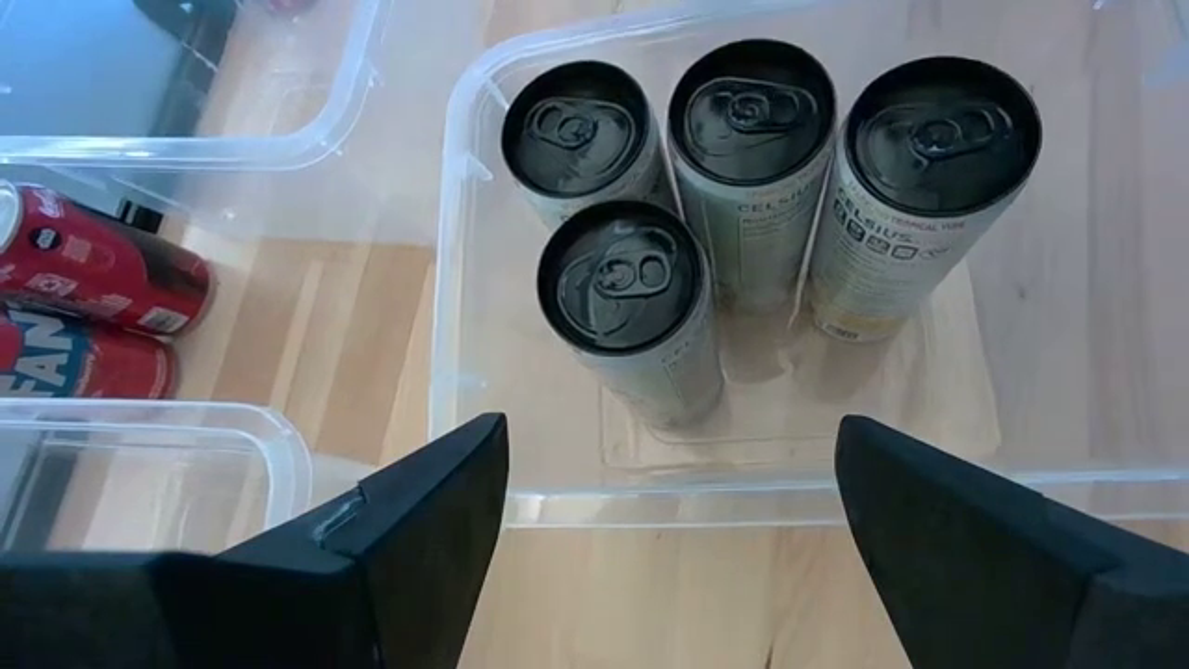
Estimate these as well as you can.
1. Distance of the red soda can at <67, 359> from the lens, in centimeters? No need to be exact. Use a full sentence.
The estimated depth of the red soda can at <67, 359> from the camera is 35 centimeters.
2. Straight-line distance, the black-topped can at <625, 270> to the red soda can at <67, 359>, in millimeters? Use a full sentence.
A straight line from the black-topped can at <625, 270> to the red soda can at <67, 359> would be 360 millimeters long.
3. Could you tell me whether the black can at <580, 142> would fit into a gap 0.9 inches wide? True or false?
False.
